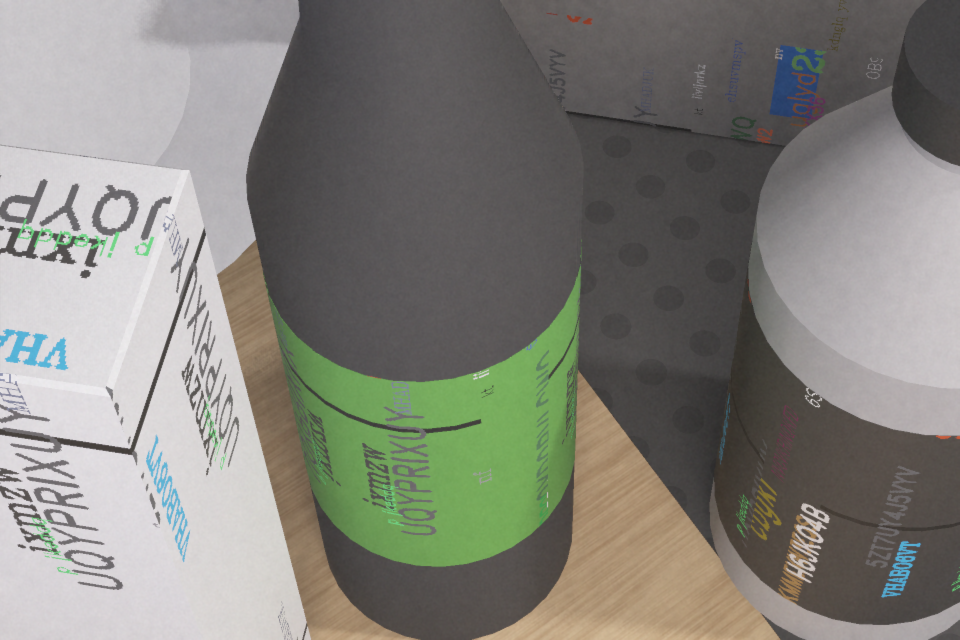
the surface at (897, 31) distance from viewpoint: 454 millimeters.
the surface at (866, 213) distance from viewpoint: 318 millimeters.
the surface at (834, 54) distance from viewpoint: 466 millimeters.
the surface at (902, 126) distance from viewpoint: 307 millimeters.
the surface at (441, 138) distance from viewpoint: 289 millimeters.
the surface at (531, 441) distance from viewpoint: 360 millimeters.
